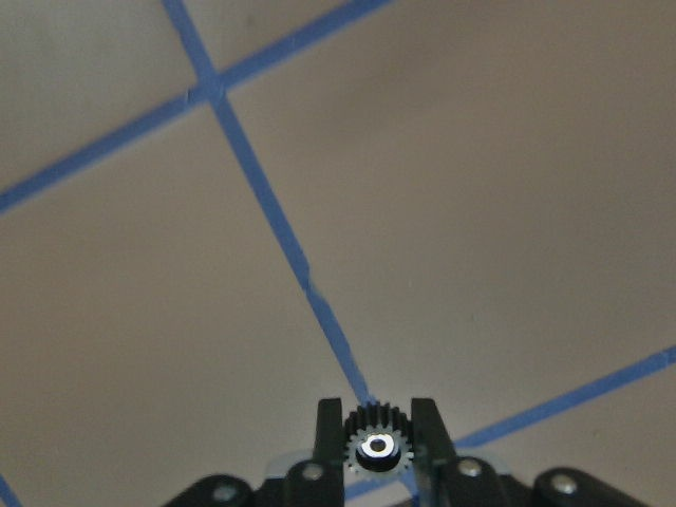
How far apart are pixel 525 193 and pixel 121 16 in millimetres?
229

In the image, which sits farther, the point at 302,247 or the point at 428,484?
the point at 302,247

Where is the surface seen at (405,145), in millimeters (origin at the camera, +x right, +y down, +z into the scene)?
(32, -55, 256)

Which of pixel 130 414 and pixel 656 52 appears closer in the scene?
pixel 656 52

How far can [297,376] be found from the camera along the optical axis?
11.27 inches

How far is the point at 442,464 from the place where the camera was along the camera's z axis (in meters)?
0.118

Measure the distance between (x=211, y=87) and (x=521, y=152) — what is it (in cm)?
16.5

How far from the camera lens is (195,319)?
282 millimetres

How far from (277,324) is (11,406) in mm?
177

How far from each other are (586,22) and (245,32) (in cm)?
17.0

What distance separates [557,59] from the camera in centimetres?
24.4

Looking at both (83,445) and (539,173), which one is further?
(83,445)

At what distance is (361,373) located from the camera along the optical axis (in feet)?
0.931

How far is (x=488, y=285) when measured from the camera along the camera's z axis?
0.885 ft

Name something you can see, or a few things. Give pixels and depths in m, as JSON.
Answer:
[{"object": "small black toothed bearing gear", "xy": [375, 446], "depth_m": 0.150}]

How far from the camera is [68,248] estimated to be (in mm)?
277

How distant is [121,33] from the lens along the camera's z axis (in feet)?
0.826

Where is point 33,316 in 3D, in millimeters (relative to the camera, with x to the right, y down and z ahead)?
(-183, 39, 287)
